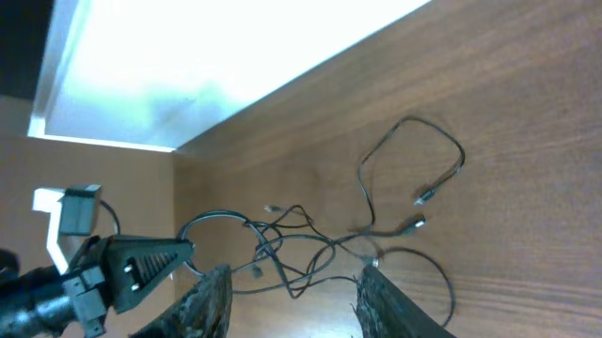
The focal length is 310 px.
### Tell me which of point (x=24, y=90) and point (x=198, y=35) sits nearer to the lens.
point (x=198, y=35)

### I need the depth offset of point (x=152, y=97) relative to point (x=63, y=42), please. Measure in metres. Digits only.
0.19

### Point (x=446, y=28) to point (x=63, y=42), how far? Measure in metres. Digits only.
0.59

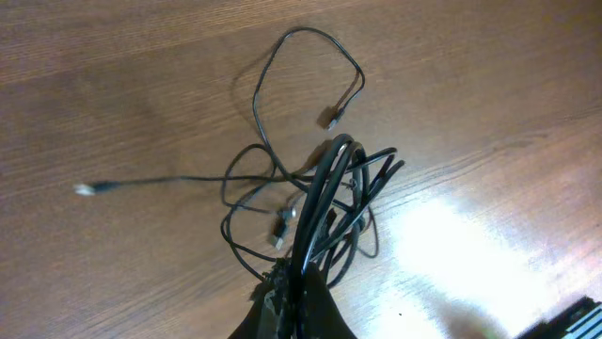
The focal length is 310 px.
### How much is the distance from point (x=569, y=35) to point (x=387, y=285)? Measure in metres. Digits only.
0.53

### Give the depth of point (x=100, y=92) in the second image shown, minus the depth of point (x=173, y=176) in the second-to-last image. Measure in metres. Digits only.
-0.75

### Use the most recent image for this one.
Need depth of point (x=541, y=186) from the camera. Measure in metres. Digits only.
0.51

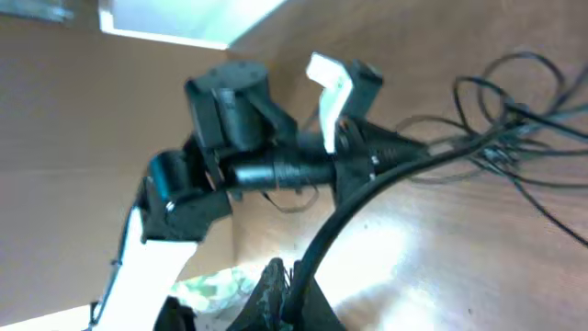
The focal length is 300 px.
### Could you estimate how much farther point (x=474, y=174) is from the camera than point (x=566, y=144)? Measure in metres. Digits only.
0.08

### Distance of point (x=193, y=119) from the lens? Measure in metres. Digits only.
0.24

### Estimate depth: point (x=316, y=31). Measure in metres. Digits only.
0.64

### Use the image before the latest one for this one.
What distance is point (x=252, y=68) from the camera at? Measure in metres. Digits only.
0.36

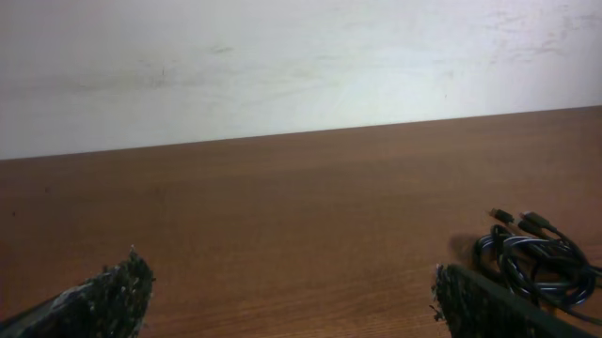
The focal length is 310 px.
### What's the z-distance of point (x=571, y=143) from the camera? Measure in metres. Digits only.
0.54

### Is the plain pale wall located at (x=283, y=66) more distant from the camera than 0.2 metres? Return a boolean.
True

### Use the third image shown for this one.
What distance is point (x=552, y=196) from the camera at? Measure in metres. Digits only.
0.31

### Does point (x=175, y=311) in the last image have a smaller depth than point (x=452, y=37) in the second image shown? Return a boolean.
True

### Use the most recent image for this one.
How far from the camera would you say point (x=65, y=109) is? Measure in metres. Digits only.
0.55

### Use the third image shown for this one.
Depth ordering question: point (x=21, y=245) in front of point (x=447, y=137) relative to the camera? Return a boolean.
False

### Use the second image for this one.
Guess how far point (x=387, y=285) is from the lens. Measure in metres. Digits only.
0.42

